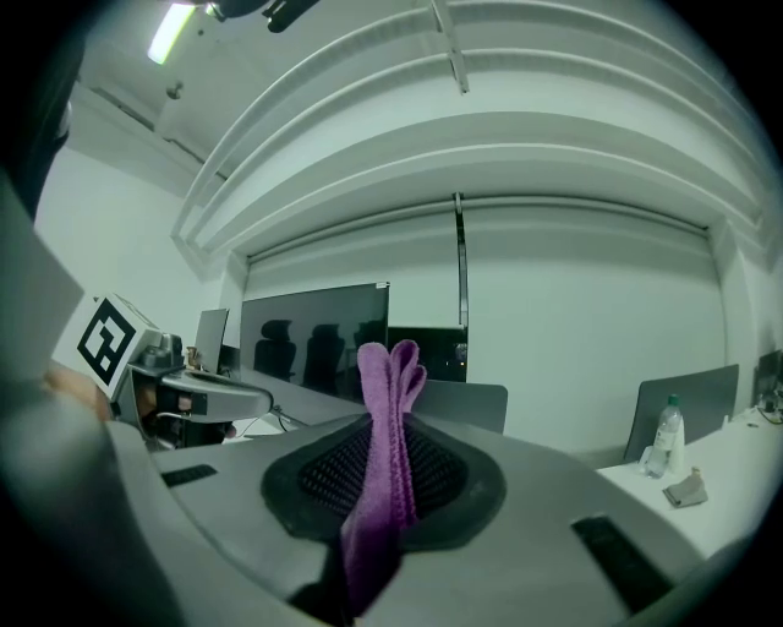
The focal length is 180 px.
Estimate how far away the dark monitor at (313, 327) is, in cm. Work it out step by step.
True span ≈ 24.0 cm
Edge pixels: (310, 390), (315, 290)
Span in pixels = √((315 − 310)² + (390 − 290)²) = 100 px
Depth = focal length × true span ÷ span in pixels = 180 × 24.0 ÷ 100 = 43.2 cm
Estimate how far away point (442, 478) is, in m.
0.064
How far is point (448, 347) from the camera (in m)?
0.711
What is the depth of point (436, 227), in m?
0.801
